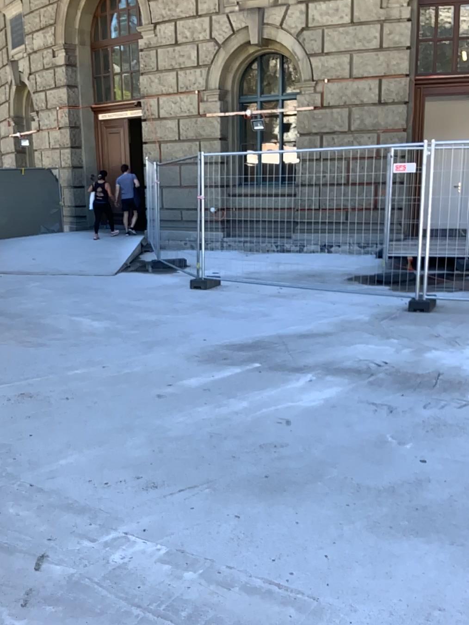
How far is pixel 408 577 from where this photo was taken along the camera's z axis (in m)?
2.68

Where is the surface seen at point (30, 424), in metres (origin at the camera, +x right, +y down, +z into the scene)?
(-1.25, 0.69, 4.47)

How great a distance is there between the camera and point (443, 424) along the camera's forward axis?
176 inches

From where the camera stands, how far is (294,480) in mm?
3644

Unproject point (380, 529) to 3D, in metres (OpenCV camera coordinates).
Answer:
(0.61, 0.91, 3.09)

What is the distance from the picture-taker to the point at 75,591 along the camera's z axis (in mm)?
2551

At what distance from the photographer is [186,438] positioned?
4269mm

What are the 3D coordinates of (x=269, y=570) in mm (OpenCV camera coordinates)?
(132, 961, 2725)

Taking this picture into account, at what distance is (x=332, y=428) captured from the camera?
446 cm

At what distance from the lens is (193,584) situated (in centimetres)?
261

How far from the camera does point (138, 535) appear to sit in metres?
3.00

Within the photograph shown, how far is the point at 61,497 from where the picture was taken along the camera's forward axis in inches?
133
